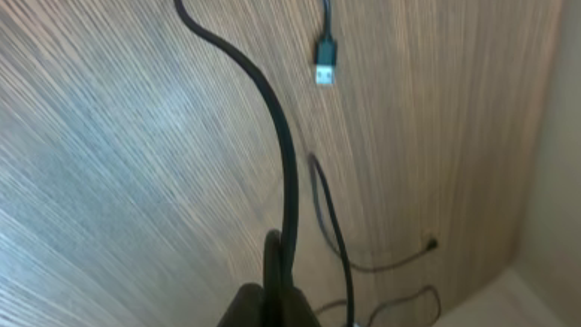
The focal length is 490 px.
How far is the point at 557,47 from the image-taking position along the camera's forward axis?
0.472m

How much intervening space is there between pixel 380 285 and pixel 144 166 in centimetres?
42.4

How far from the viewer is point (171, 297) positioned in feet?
1.445

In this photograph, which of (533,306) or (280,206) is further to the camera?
(533,306)

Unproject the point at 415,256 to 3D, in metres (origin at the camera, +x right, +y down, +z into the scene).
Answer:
(0.163, 0.120, 0.645)

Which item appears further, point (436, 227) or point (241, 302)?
point (436, 227)

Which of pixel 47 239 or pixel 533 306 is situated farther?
pixel 533 306

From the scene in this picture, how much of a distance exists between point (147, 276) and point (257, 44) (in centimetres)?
22.1

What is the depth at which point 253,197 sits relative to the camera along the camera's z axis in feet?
1.319

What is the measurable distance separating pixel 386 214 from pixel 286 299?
0.456m

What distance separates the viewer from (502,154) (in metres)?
0.568

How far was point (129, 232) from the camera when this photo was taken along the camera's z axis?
35.9 cm

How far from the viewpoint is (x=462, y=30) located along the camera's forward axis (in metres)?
0.389

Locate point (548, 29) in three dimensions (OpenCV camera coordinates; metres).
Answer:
(0.238, -0.124, 0.446)

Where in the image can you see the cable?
[284,139]

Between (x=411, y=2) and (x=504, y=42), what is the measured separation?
13.3 cm

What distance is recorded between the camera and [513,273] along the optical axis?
0.891m

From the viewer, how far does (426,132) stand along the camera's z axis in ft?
1.516
